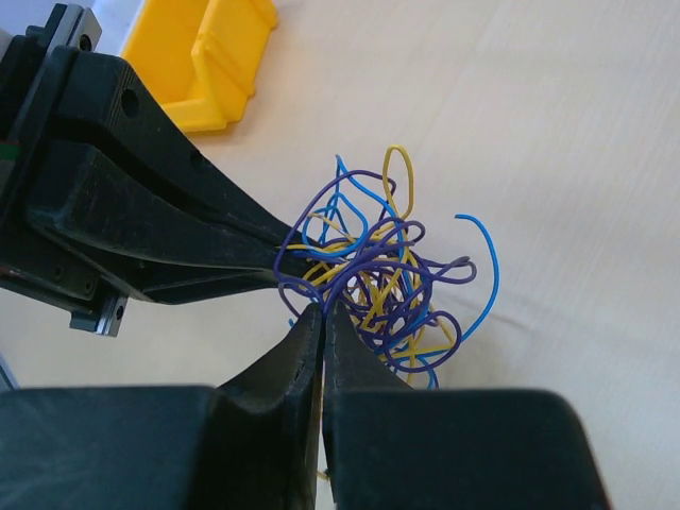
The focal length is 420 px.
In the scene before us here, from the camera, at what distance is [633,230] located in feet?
0.733

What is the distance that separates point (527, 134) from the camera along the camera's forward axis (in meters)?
0.271

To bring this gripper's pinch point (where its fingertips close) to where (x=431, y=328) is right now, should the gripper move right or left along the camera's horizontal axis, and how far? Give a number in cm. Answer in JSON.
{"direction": "right", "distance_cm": 6.0}

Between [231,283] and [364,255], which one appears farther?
[231,283]

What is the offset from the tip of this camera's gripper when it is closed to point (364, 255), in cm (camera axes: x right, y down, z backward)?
(1.4, -2.0, -1.1)

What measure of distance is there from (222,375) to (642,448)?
10.42 inches

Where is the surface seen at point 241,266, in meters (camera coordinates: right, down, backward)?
(-0.038, 0.003, -0.159)

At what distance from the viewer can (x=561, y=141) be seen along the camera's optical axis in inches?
10.18

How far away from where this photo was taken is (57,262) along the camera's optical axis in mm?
121

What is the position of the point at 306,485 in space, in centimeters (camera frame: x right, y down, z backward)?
(-0.6, 3.7, -6.8)

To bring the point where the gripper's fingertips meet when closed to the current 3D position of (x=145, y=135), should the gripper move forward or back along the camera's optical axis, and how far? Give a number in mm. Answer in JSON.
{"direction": "back", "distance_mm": 25}

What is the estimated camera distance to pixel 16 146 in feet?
0.336

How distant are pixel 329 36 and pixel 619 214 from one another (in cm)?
30.2

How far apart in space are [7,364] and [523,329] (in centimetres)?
54.1

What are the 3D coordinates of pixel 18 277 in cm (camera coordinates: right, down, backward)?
(-9.7, 0.6, -12.5)

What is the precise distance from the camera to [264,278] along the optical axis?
0.183 meters

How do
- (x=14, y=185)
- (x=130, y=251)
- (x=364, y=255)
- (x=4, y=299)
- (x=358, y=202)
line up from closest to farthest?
(x=14, y=185) → (x=130, y=251) → (x=364, y=255) → (x=358, y=202) → (x=4, y=299)

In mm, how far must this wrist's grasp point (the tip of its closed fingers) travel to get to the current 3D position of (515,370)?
134

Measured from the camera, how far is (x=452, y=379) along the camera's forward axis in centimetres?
24.2

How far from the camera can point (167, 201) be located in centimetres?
14.2

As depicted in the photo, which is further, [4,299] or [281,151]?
[4,299]

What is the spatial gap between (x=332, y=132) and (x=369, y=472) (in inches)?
13.66

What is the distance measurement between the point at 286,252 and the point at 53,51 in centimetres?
9.7

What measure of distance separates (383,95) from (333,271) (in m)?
0.222

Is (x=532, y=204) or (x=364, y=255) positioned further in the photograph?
(x=532, y=204)

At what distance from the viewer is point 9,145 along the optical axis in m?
0.102

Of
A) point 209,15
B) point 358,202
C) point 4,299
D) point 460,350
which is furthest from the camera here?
point 4,299
